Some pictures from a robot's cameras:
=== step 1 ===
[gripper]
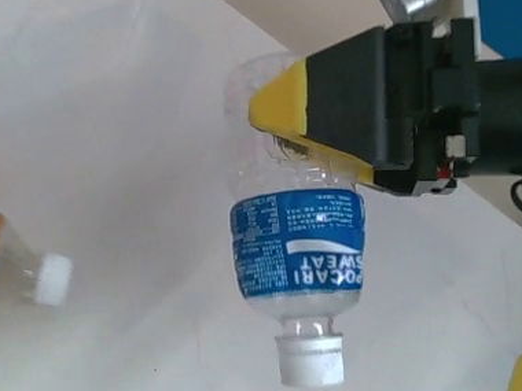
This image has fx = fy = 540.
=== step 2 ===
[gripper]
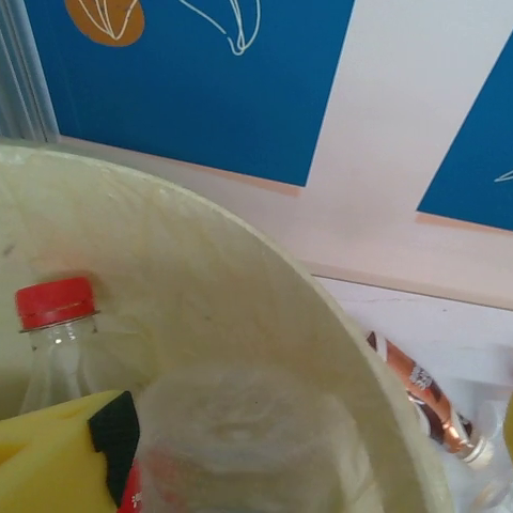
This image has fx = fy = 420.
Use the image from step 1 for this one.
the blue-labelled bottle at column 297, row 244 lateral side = right
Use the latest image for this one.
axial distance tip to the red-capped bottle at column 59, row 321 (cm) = 9.1
